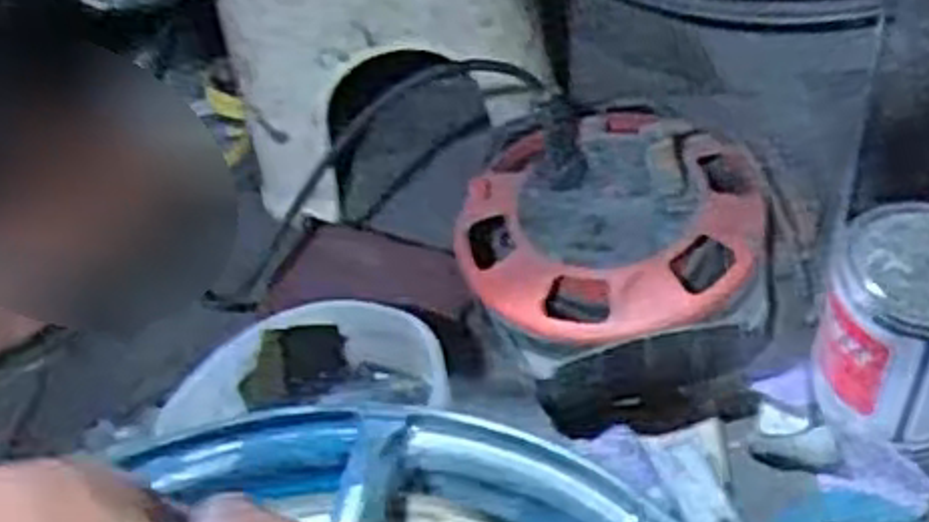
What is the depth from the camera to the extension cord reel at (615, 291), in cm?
82.5
